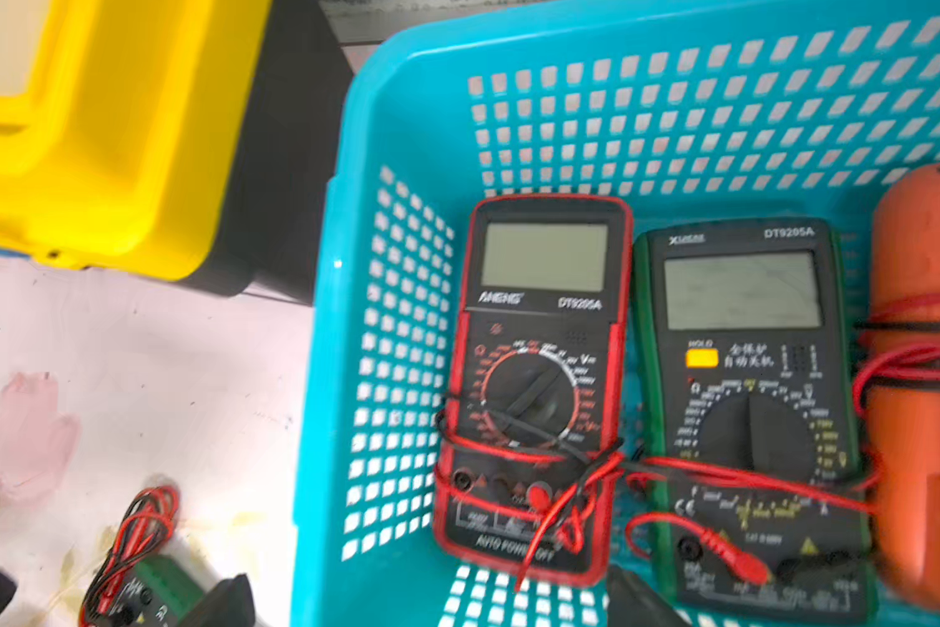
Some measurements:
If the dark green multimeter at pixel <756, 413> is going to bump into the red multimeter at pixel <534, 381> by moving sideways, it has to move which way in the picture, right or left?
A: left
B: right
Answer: A
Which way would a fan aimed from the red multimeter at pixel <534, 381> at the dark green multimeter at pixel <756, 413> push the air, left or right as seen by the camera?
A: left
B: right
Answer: B
